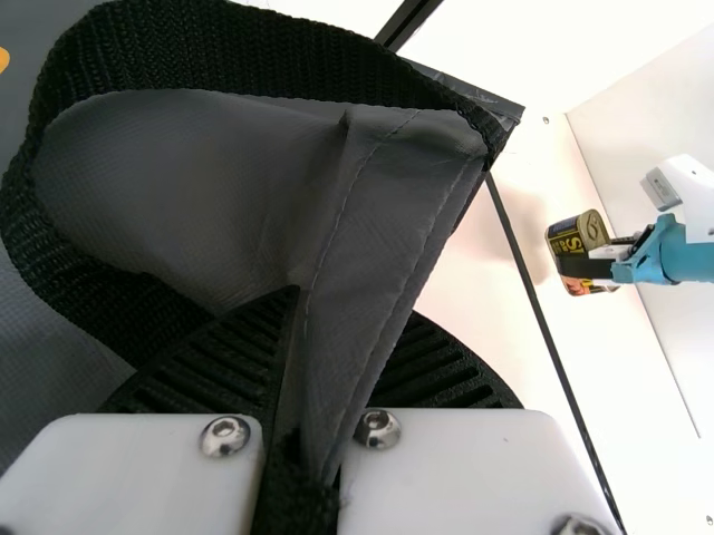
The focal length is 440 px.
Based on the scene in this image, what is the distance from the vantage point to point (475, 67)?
1.771ft

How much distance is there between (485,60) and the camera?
533mm

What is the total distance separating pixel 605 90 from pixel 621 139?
0.090m

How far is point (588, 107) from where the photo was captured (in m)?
0.762

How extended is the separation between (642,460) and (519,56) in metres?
0.564

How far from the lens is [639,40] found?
608 mm

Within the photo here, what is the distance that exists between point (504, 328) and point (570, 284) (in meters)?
0.116

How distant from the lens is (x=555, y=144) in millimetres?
730

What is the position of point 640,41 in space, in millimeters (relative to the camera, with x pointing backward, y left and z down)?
(-612, -403, -311)

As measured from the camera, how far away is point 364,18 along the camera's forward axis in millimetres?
400

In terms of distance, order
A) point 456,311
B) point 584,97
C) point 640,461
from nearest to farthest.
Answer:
point 456,311 < point 640,461 < point 584,97

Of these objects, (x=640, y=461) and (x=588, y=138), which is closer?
(x=640, y=461)

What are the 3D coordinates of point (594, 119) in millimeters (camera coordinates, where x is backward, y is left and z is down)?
(-759, -417, -248)

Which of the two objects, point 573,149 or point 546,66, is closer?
point 546,66

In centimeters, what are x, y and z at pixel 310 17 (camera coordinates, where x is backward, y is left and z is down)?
(-37.8, 4.1, -21.3)

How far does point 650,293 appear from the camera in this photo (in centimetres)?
73.4

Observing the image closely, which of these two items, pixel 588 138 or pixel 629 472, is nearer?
pixel 629 472

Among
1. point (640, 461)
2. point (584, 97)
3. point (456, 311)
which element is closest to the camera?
point (456, 311)

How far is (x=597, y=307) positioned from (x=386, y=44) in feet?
1.589

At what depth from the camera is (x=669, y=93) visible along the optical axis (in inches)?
26.43

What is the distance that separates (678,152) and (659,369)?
1.136 ft

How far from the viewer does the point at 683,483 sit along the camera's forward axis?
628 mm

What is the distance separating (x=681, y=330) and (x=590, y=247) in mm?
348
